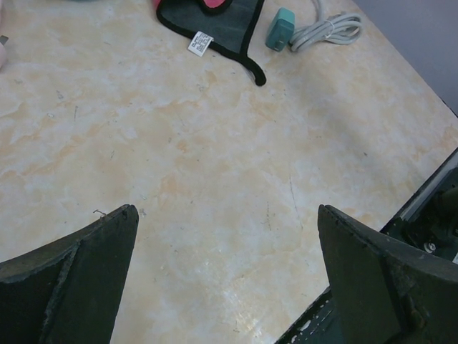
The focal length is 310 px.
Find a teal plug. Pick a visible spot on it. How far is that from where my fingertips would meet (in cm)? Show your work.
Where the fingertips would meet: pixel (226, 212), depth ≈ 14.9 cm
Teal plug: pixel (281, 28), depth ≈ 42.9 cm
Forward = object depth − fingertip depth = 42.9 − 14.9 = 28.0 cm
Right of the fingertips ≈ 7.6 cm
Down from the fingertips ≈ -22.0 cm
Total distance = √(forward² + right² + down²) = √(28.0² + 7.6² + (-22.0)²) = 36.4 cm
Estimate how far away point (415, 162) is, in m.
0.467
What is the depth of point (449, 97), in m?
0.638
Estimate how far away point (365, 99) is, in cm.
49.1
